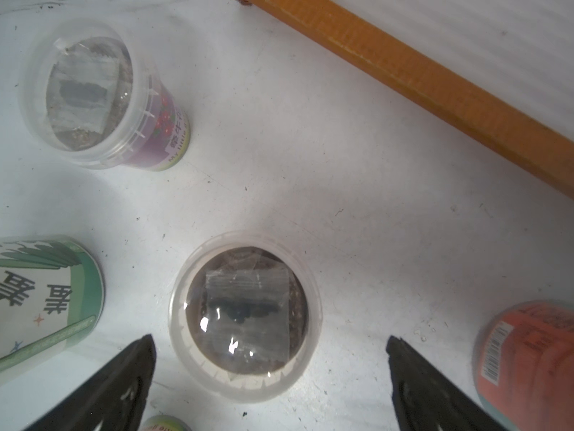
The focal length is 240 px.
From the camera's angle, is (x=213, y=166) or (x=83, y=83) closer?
(x=83, y=83)

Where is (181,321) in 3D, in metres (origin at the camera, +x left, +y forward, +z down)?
(0.049, 0.107, 0.046)

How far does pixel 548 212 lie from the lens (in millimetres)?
156

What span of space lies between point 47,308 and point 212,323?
0.370ft

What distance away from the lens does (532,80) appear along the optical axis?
6.16 inches

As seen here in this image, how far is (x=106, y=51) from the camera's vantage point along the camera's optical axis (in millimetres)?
109

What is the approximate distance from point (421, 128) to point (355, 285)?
0.335 ft

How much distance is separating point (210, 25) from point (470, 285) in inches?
9.26

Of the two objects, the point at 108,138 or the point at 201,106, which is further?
the point at 201,106

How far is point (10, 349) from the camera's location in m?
0.116

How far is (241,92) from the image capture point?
0.541ft

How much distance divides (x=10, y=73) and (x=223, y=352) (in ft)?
0.854

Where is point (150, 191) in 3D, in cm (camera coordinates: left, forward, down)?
(9.9, 16.7, -1.6)

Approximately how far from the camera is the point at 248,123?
0.539ft

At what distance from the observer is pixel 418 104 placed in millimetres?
154

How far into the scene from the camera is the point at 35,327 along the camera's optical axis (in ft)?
0.418

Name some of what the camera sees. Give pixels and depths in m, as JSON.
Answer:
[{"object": "green jar", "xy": [9, 317], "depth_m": 0.115}, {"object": "orange jar", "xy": [549, 370], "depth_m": 0.119}, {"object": "seed tub", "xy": [245, 317], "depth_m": 0.106}]

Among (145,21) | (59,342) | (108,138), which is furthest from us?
(145,21)
